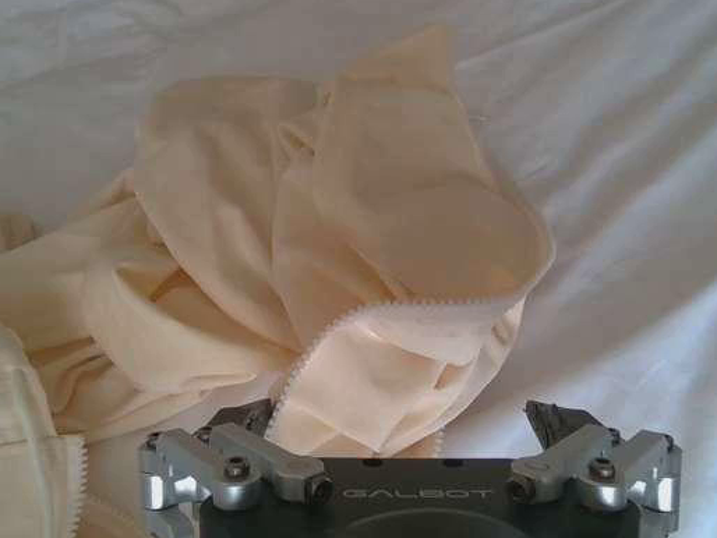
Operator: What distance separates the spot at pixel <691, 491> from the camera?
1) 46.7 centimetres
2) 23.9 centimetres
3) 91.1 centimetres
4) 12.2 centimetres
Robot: 2
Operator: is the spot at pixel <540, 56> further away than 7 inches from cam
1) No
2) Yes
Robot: 2
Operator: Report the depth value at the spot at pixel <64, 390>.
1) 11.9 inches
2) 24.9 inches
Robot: 1
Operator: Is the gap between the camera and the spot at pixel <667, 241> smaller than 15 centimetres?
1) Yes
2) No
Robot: 2
